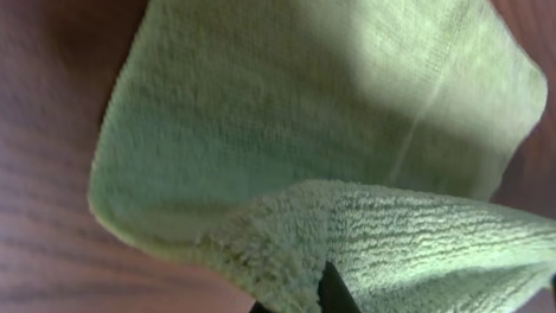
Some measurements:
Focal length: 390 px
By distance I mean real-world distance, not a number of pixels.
Q: How far are pixel column 74, row 262 and pixel column 129, row 14 from each other?
A: ~93 mm
Q: What is the Euclidean distance between pixel column 273, row 149 and pixel column 279, row 106?
A: ~20 mm
Q: In this image, which is closer: pixel column 74, row 262 or pixel column 453, row 63?
A: pixel column 74, row 262
Q: Does pixel column 462, row 1 fall at a range of less than 300 mm from the camera?
A: yes
Q: Based on this photo, what's the distance between pixel column 462, row 1 and pixel column 505, row 42?
A: ~63 mm
Q: Which is the more faraway one, pixel column 279, row 106 or pixel column 505, row 42?
A: pixel column 505, row 42
Q: Which is closer to where the photo was taken from, pixel column 129, row 14 or pixel column 273, row 149?
A: pixel column 129, row 14
